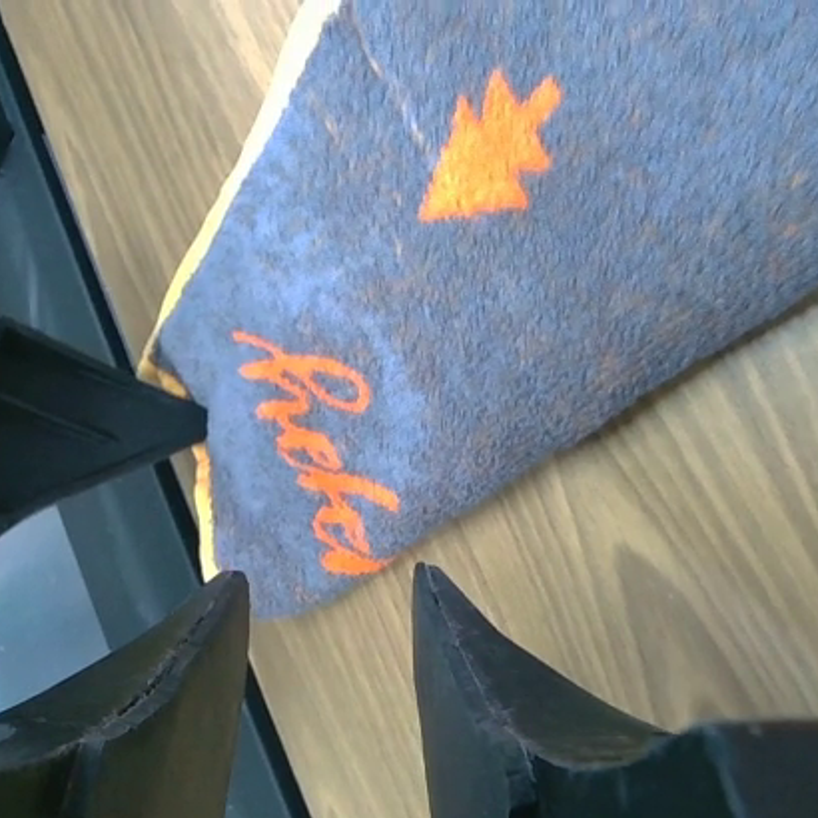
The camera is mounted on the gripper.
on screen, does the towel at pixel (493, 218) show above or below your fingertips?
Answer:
above
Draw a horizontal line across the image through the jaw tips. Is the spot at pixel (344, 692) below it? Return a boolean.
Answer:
true
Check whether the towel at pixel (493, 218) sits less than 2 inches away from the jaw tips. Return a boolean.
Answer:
false
